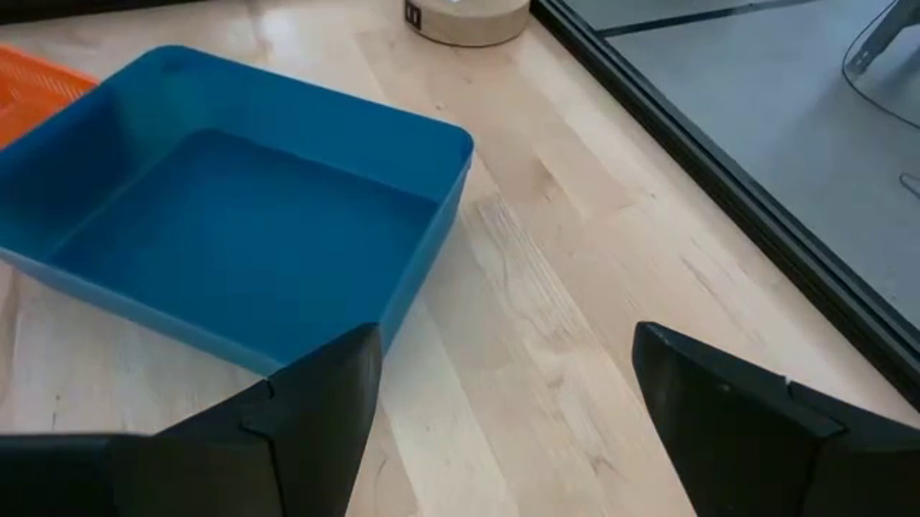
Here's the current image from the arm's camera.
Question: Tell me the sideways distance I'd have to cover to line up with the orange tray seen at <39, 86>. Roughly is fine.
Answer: 34 cm to the left

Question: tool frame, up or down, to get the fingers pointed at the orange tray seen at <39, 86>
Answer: up

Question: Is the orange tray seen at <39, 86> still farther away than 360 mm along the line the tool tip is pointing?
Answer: no

